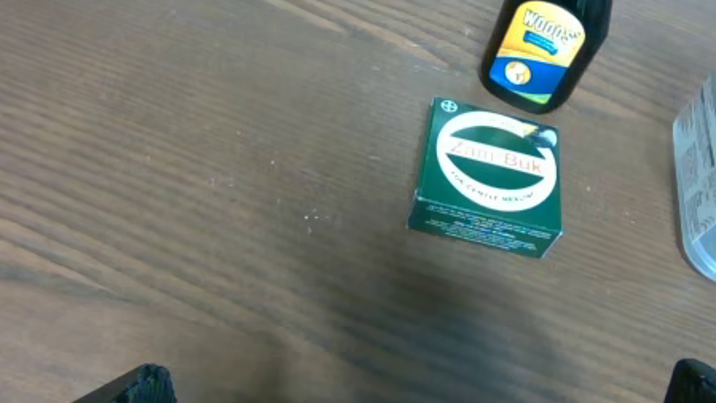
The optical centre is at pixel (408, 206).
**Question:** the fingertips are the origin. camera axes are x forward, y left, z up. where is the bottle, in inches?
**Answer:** (6.0, -2.7, 4.8)

